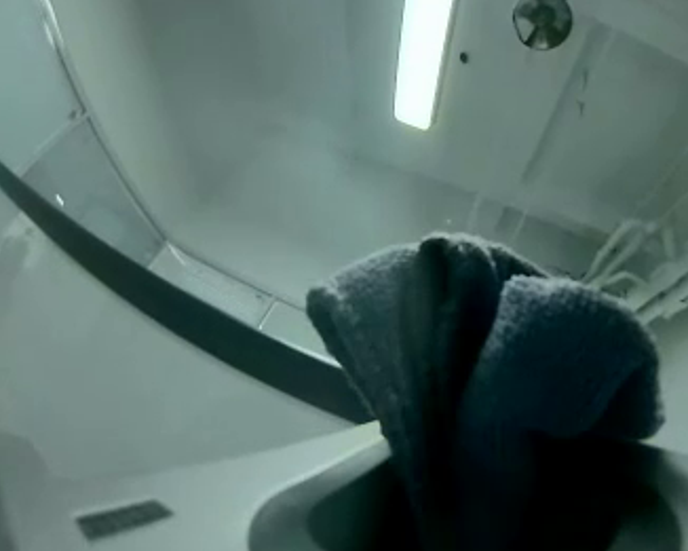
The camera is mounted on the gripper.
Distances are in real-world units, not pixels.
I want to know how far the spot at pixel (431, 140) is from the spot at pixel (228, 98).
approx. 1.81 m
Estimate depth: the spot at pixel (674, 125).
approx. 1.02 m
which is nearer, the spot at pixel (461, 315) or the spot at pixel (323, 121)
the spot at pixel (461, 315)
